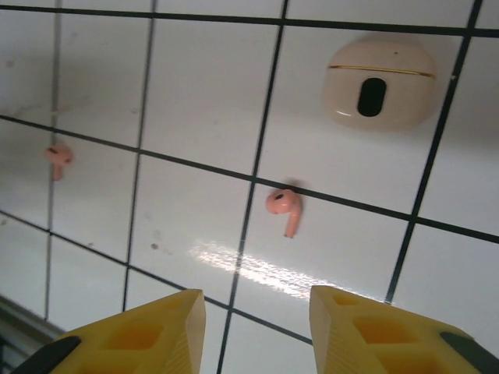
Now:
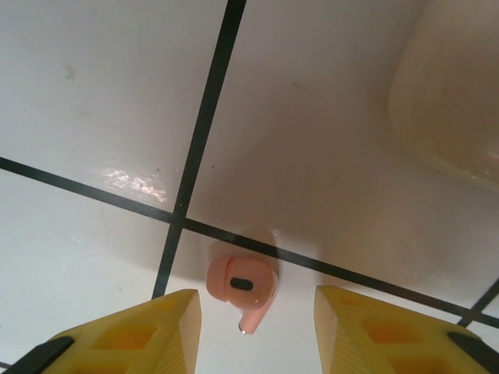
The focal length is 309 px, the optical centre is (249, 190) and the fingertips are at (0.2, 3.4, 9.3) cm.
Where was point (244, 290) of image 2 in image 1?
[280, 198]
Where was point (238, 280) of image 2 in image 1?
[278, 196]
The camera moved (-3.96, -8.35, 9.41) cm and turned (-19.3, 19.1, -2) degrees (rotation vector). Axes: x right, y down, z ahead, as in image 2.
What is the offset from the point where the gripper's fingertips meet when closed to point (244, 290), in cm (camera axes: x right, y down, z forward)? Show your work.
Match in image 1: (280, 198)
Lens distortion: small
With the camera's turn undone = (280, 198) rotated by (19.3, -19.1, 2) degrees = (175, 88)
Parallax in y = 88 − 290 = -202 px
Pixels from centre = 88 − 190 = -102 px
Depth = (focal length × move down − pixels from centre × move ahead) ÷ parallax = (309 × (-8.35) − (-102) × 9.41) ÷ (-202) = (-2580.15 − (-959.82)) ÷ (-202) = -1620.33 ÷ (-202) = 8.0 cm
Right of the camera = (x − centre x) × depth ÷ focal length = (244 − 249) × 8.0 ÷ 309 = -0.1 cm
Down from the camera = (y − centre y) × depth ÷ focal length = (290 − 190) × 8.0 ÷ 309 = 2.6 cm
Offset = (right, down, depth) − fingertips = (-0.1, 2.6, 8.0) − (0.2, 3.4, 9.3) = (-0.3, -0.8, -1.3) cm
Between the fingers? maybe
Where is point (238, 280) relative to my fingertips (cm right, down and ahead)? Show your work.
Match in image 1: (278, 196)
Lens distortion: small
With the camera's turn undone = (278, 196) rotated by (19.3, -19.1, 2) degrees = (173, 85)
Parallax in y = 85 − 280 = -195 px
Pixels from centre = 85 − 190 = -105 px
Depth = (focal length × move down − pixels from centre × move ahead) ÷ parallax = (309 × (-8.35) − (-105) × 9.41) ÷ (-195) = (-2580.15 − (-988.05)) ÷ (-195) = -1592.1 ÷ (-195) = 8.2 cm
Right of the camera = (x − centre x) × depth ÷ focal length = (238 − 249) × 8.2 ÷ 309 = -0.3 cm
Down from the camera = (y − centre y) × depth ÷ focal length = (280 − 190) × 8.2 ÷ 309 = 2.4 cm
Offset = (right, down, depth) − fingertips = (-0.3, 2.4, 8.2) − (0.2, 3.4, 9.3) = (-0.5, -1.0, -1.1) cm
Between the fingers? maybe
